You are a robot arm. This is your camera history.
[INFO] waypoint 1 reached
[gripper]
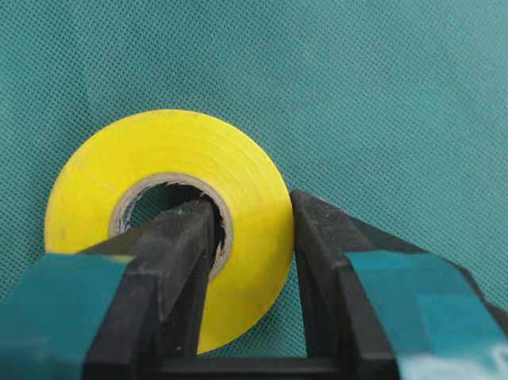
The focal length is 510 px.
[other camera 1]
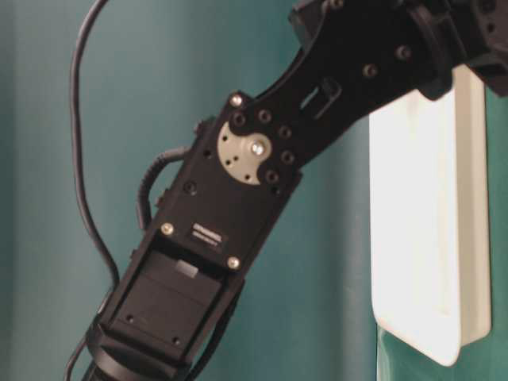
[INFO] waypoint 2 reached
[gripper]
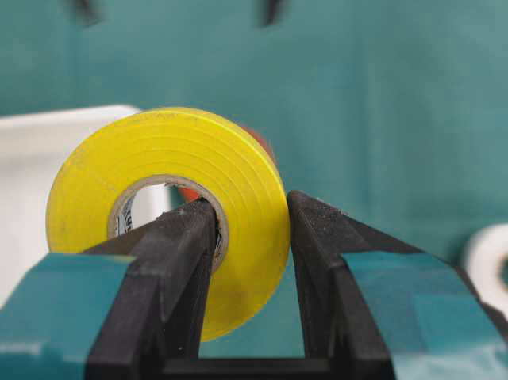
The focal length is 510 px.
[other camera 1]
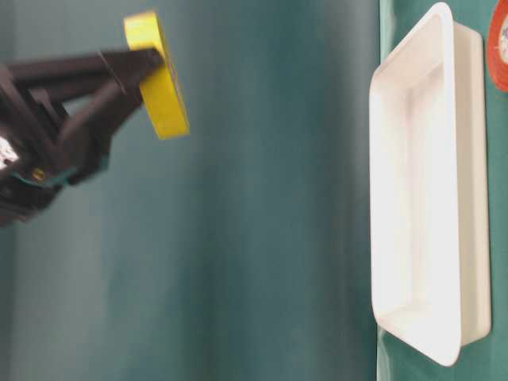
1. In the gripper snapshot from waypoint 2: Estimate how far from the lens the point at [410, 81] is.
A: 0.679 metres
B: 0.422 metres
B
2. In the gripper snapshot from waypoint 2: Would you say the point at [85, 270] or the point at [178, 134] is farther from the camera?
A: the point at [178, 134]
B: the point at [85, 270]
A
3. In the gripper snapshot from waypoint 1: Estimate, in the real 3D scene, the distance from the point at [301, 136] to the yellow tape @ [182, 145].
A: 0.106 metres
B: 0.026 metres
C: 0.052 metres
C
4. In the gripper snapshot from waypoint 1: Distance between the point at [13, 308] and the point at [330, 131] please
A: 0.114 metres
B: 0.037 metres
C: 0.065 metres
A
